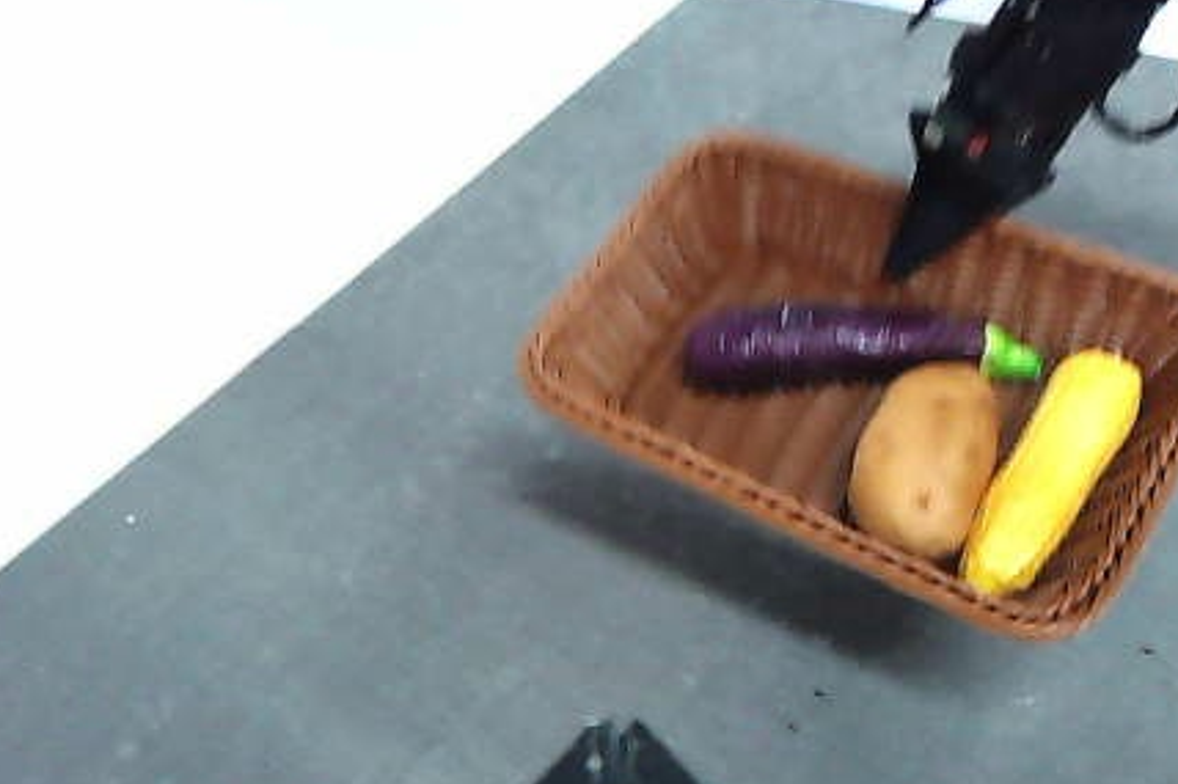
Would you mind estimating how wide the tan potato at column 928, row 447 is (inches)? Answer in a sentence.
From the image, the width of the tan potato at column 928, row 447 is estimated at 2.5 in.
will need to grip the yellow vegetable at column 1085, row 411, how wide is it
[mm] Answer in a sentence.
The real-world width of the yellow vegetable at column 1085, row 411 is close to 36 mm.
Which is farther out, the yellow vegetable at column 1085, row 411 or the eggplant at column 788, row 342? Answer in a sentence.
Of the yellow vegetable at column 1085, row 411 and the eggplant at column 788, row 342, the camera is farther from the eggplant.
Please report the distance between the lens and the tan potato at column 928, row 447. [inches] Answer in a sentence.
The camera sees the tan potato at column 928, row 447 at a depth of 23.2 in.
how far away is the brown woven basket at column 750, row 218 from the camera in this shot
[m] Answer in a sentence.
Seen from the camera, the brown woven basket at column 750, row 218 lies at a depth of 0.724 m.
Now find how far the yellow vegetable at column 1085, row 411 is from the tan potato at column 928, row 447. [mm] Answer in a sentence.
A straight line from the tan potato at column 928, row 447 to the yellow vegetable at column 1085, row 411 would be 72 mm long.
